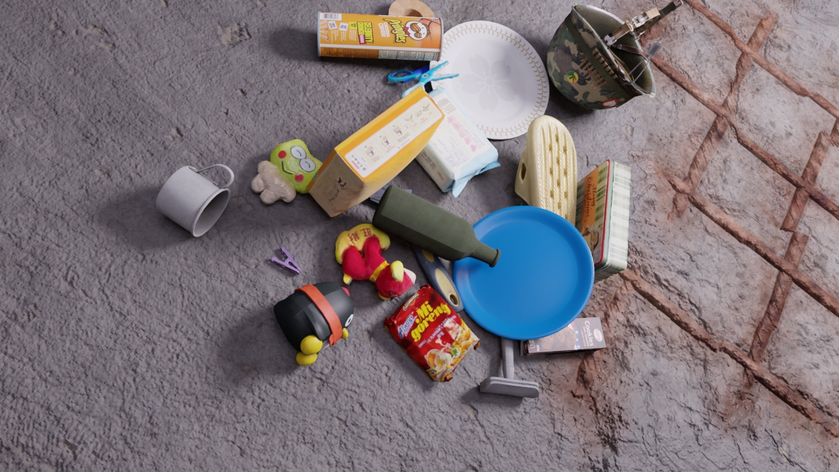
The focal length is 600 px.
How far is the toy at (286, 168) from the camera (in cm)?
95.1
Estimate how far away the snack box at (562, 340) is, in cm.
98.6
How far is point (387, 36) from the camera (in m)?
1.023
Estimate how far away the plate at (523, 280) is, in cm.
98.0
